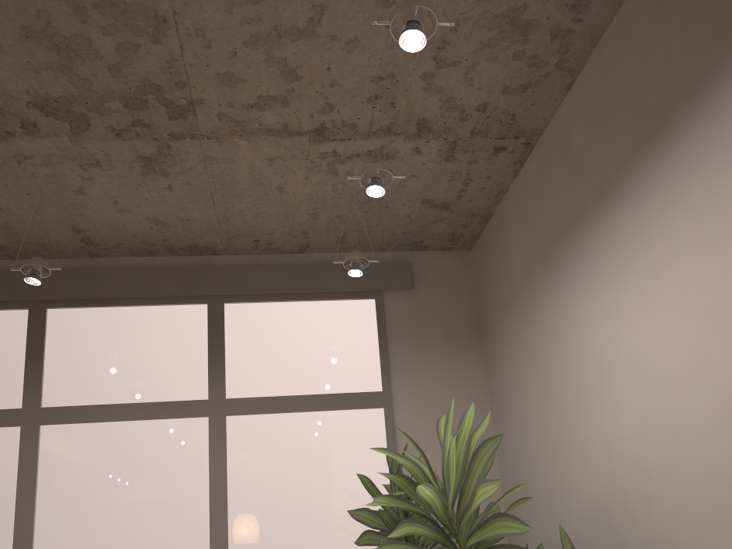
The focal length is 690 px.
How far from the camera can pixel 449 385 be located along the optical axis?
4106mm

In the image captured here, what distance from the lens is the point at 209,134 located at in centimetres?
309

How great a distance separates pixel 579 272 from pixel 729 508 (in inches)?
47.2

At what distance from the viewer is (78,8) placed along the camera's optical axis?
7.80ft

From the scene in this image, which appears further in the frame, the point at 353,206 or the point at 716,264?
the point at 353,206

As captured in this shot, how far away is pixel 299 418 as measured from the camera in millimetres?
3924

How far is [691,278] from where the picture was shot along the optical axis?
6.91 ft

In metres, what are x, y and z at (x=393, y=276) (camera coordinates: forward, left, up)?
(4.29, -0.17, -0.01)

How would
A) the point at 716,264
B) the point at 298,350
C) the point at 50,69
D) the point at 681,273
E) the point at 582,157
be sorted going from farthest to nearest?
the point at 298,350, the point at 582,157, the point at 50,69, the point at 681,273, the point at 716,264

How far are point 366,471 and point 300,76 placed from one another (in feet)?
7.21

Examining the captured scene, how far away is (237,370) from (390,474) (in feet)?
6.26

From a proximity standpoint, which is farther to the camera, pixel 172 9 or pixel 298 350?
pixel 298 350

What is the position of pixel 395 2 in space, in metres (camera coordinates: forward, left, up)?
(2.46, -0.10, 0.92)

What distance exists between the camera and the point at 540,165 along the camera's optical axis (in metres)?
3.30

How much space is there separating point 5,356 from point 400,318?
2304 mm

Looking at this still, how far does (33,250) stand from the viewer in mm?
4012

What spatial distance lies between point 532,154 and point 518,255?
20.4 inches

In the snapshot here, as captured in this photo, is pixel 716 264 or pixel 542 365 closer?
pixel 716 264

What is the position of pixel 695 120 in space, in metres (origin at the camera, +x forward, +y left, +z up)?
(2.10, -0.98, 0.45)

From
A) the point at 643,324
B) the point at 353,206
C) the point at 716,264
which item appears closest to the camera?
the point at 716,264

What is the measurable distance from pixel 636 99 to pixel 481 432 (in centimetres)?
127

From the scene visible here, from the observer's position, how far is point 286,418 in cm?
392

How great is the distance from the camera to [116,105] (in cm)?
286
